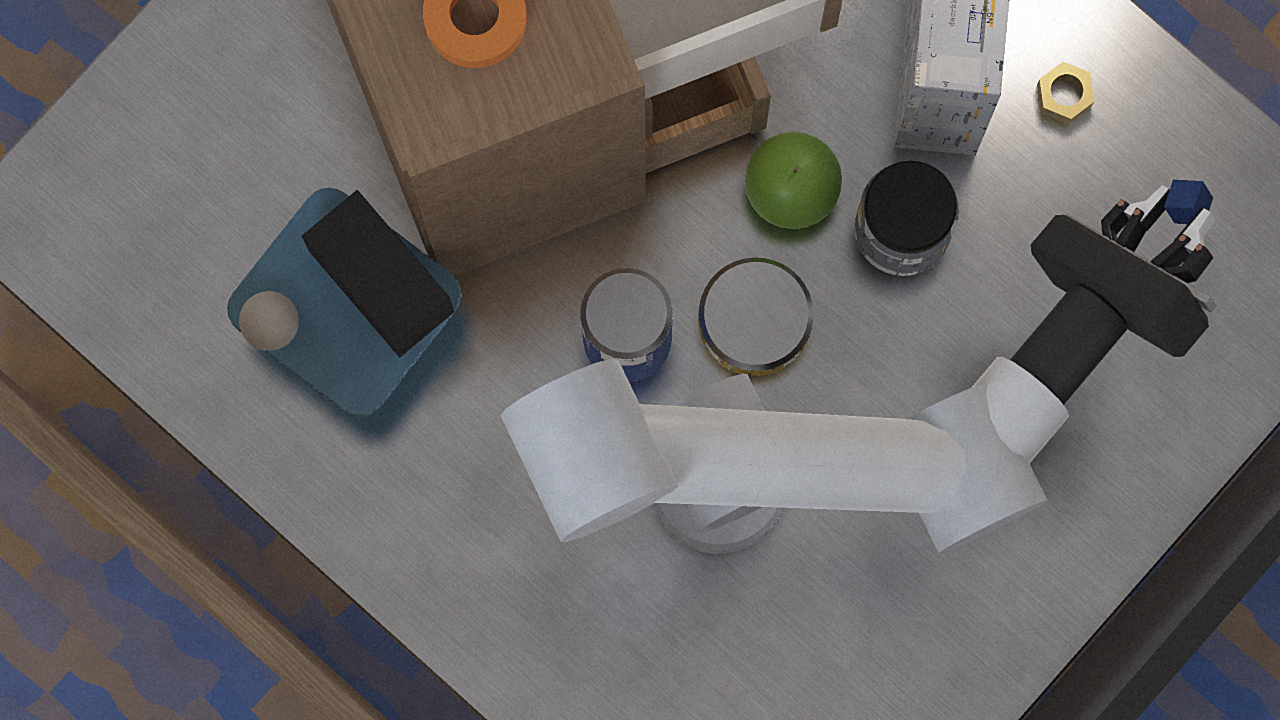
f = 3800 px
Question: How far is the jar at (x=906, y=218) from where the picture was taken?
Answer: 2.75 m, roughly.

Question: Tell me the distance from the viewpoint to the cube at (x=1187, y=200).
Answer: The depth is 2.47 m.

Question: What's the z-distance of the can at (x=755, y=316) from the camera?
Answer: 2.80 m.

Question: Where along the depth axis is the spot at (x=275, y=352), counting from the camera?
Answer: The camera is 2.75 m from the spot at (x=275, y=352).

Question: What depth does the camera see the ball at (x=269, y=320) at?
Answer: Maybe 2.71 m.

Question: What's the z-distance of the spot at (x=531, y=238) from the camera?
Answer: Estimated at 2.82 m.

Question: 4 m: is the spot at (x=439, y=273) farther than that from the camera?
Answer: Nope

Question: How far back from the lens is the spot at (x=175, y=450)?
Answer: Roughly 3.48 m.

